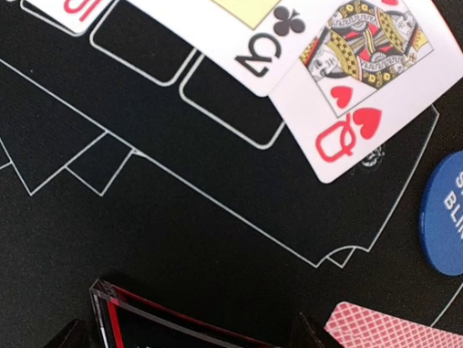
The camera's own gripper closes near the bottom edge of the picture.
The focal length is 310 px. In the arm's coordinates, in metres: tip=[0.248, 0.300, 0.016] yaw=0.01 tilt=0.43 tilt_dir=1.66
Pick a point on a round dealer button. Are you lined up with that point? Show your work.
Round dealer button: pixel (453, 216)
Going straight down, the gripper lands at: (191, 337)
Offset right in the image ≈ 0.099 m
Offset up in the image ≈ 0.036 m
Image right, in the arm's axes = (cos(yaw), sin(yaw)) = (cos(0.01), sin(0.01)) = (1.000, 0.010)
Image up, in the arm's axes = (-sin(yaw), cos(yaw)) = (-0.010, 1.000)
Move = offset right × image right + offset up × image up = 0.099 × (1.000, 0.010) + 0.036 × (-0.010, 1.000) = (0.099, 0.037) m
Target = tip + move = (0.248, 0.300) + (0.099, 0.037) = (0.347, 0.337) m
Length of the move = √(0.099² + 0.037²) = 0.106 m
Lined up (within 0.02 m)? 0.106 ≥ 0.02, so no
